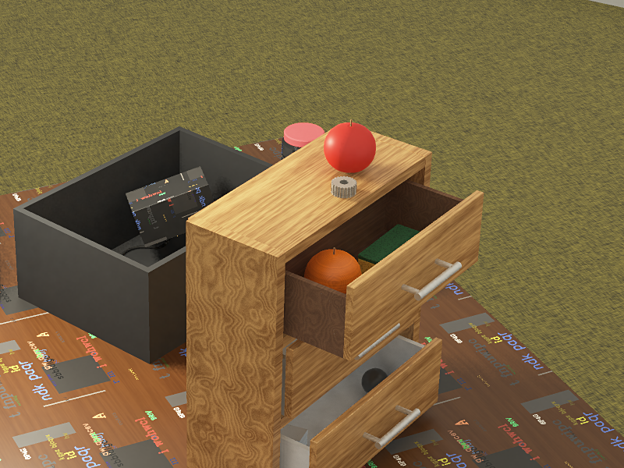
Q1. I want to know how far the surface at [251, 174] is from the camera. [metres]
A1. Around 3.17 m.

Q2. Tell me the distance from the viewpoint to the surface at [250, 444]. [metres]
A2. 2.57 m.

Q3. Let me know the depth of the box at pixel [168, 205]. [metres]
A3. 3.12 m.

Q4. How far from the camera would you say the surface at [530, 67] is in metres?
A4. About 5.94 m.

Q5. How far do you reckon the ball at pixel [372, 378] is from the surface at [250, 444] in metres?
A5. Close to 0.30 m.

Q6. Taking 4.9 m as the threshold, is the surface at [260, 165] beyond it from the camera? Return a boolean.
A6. false

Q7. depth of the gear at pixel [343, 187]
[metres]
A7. The depth is 2.53 m.

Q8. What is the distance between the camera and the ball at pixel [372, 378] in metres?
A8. 2.80 m.

